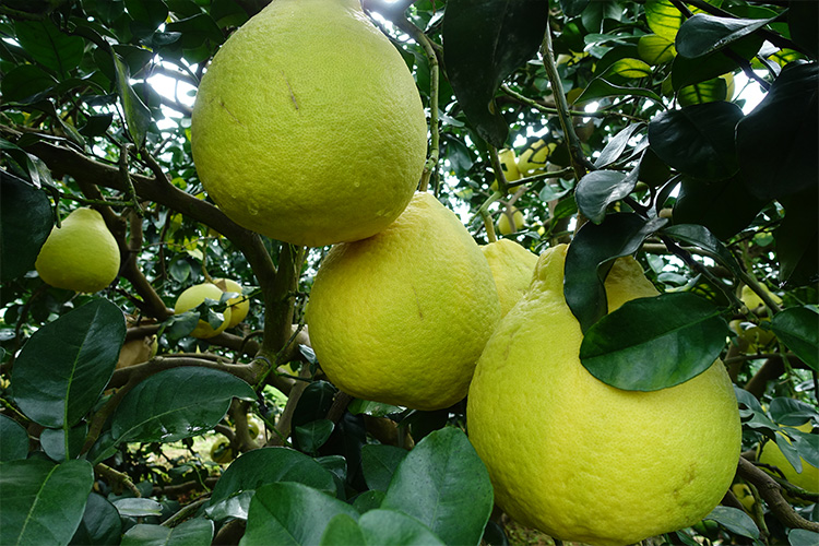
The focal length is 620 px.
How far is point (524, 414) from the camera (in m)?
0.392
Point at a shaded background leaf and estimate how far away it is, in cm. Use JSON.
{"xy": [600, 261], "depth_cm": 39.3}
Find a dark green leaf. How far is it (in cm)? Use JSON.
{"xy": [654, 342], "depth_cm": 37.7}
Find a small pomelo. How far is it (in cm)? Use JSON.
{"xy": [80, 253], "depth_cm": 99.5}
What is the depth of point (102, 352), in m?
0.426
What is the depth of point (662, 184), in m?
0.482
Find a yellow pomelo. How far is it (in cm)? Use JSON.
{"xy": [405, 309], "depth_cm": 47.0}
